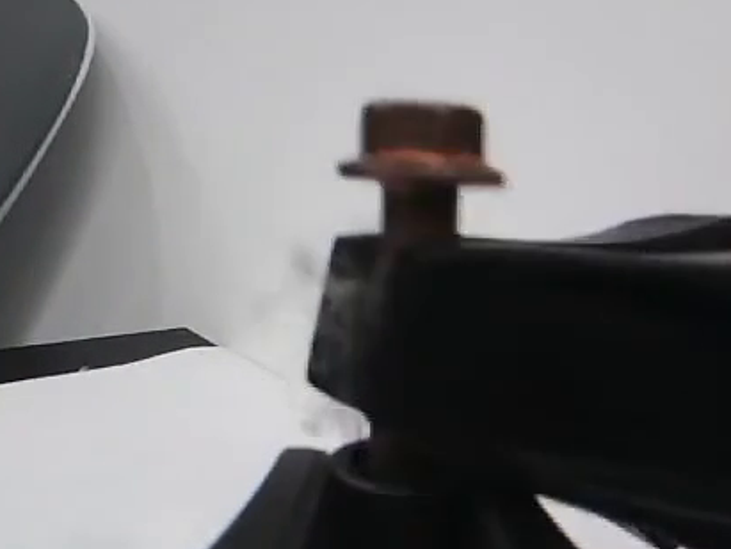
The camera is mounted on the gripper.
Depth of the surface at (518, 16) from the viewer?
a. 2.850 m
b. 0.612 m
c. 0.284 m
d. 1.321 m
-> b
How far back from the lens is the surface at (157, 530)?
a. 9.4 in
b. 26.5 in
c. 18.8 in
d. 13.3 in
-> c
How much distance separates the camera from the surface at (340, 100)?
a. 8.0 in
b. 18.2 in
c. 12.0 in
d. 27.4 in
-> d
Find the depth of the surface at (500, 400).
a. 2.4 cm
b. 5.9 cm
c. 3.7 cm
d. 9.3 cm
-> d
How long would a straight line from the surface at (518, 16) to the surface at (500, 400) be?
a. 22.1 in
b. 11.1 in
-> a
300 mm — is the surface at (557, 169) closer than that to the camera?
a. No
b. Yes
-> a
